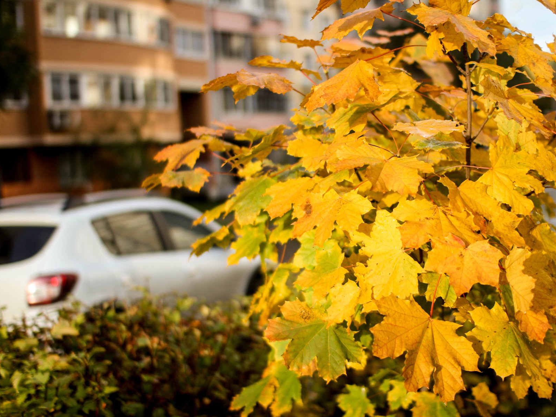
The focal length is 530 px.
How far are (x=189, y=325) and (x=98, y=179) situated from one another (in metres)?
19.7

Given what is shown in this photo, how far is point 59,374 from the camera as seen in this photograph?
219 centimetres

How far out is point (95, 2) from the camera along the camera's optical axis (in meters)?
24.1

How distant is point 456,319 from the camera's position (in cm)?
151

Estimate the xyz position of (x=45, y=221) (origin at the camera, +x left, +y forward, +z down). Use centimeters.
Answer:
(206, 469, 12)

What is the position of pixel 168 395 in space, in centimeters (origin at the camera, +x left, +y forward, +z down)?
(51, 245, 87)

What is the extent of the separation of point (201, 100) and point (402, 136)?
2990 cm

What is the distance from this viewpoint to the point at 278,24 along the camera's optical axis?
114 feet

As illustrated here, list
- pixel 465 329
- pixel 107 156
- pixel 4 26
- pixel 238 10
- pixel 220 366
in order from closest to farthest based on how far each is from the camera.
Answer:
pixel 465 329 < pixel 220 366 < pixel 4 26 < pixel 107 156 < pixel 238 10

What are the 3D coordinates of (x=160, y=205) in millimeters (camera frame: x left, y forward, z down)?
(1280, 5746, -32)

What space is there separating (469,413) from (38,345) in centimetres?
221

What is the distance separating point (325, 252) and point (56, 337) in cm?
150

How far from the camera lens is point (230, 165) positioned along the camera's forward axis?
2108mm

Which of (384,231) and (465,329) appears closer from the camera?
(384,231)

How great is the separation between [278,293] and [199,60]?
96.6 feet

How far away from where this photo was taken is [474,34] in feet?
4.48

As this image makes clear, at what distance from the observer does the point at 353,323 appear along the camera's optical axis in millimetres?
1650

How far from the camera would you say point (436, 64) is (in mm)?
2438

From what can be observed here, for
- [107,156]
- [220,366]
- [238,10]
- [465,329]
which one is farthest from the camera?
[238,10]

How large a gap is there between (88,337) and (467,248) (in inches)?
74.5

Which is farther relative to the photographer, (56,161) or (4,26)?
(56,161)

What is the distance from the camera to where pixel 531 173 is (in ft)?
5.35
